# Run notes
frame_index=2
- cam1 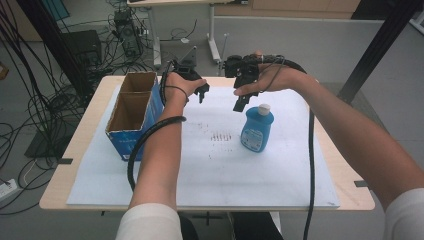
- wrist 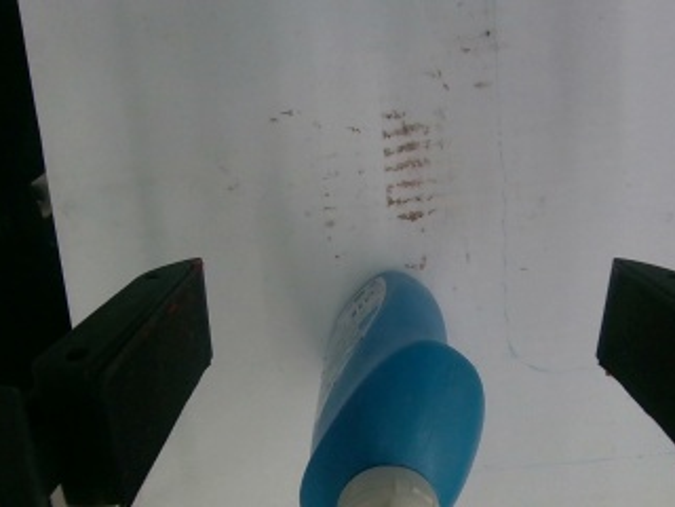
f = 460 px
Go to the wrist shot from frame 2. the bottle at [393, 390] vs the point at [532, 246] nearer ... the bottle at [393, 390]
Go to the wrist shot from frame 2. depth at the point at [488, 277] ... 12 inches
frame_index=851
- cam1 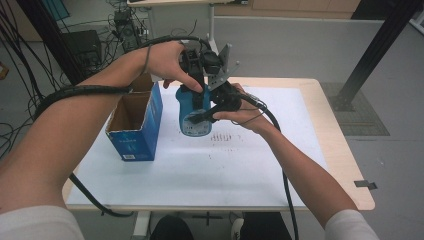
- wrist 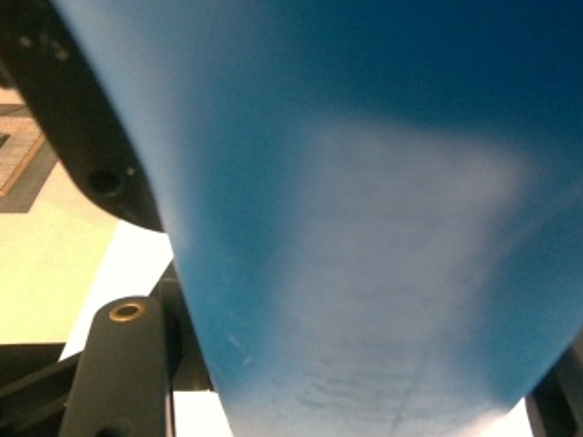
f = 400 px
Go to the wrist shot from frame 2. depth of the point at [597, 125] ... 11 inches
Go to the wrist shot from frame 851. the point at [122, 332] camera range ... 3 inches
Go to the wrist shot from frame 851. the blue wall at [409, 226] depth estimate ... 2 inches
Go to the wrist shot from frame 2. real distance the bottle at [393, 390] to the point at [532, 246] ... 8 inches
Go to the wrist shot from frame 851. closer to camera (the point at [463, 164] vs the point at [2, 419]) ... the point at [463, 164]
